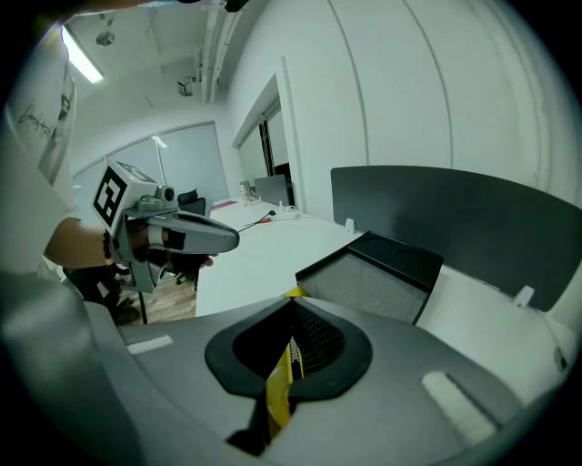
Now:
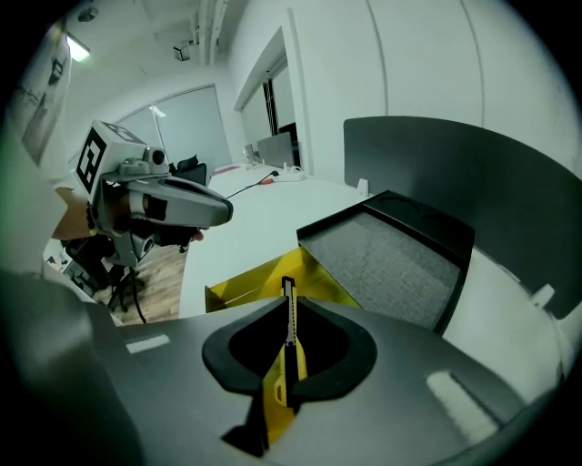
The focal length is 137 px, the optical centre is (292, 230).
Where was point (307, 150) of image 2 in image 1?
[300, 190]
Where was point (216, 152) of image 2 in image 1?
[215, 186]
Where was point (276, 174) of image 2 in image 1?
[273, 213]
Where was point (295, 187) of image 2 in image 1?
[290, 226]
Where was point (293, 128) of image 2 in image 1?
[287, 169]
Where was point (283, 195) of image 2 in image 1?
[280, 234]
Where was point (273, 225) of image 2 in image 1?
[274, 264]
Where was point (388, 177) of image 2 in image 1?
[371, 215]
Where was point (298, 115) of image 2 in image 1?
[291, 156]
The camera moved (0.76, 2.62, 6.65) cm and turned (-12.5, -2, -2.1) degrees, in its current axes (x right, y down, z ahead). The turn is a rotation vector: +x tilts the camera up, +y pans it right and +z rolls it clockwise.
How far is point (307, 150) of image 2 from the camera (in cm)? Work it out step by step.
Match in image 1: (300, 190)
Lens distortion: too large to triangulate
Depth ≈ 76.3 cm
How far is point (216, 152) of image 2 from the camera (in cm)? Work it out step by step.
Match in image 1: (215, 186)
Lens distortion: too large to triangulate
Depth ≈ 227.6 cm
